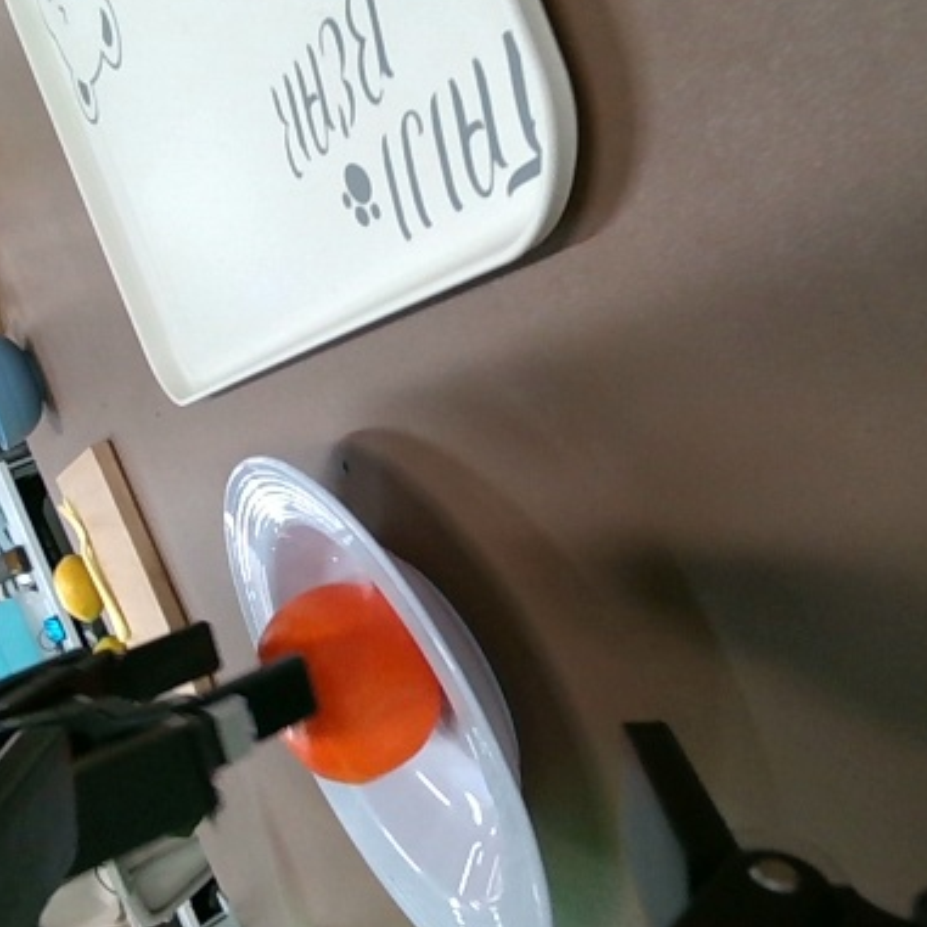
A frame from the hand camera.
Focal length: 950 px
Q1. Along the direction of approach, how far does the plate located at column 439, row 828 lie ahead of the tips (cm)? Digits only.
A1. 20.9

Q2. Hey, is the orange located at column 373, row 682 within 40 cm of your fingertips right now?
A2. yep

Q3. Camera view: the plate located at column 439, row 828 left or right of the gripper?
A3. right

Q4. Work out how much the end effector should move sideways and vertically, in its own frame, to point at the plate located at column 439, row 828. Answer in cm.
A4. 2.5 to the right, then 14.5 down

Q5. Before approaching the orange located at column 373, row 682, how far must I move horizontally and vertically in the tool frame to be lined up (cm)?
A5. 0.1 to the left, then 6.2 down

